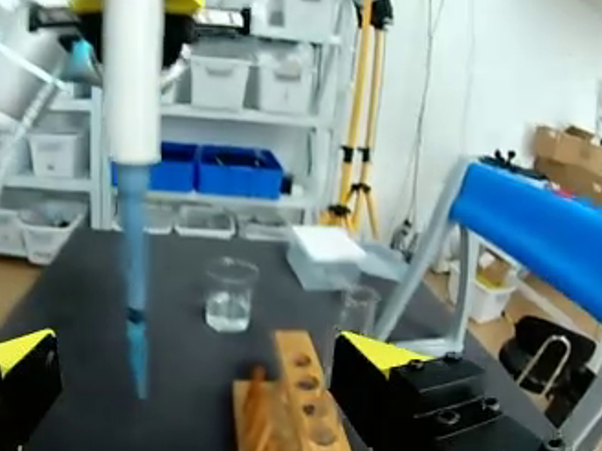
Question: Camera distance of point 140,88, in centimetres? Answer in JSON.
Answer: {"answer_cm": 13.8}

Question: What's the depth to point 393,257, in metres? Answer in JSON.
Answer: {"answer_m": 0.746}

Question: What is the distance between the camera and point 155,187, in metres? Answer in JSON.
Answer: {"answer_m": 1.757}

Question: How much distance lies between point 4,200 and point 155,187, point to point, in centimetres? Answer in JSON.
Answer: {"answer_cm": 104.1}

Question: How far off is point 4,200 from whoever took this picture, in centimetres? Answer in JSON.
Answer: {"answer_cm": 180.2}

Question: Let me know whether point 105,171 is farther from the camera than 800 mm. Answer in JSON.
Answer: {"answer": true}

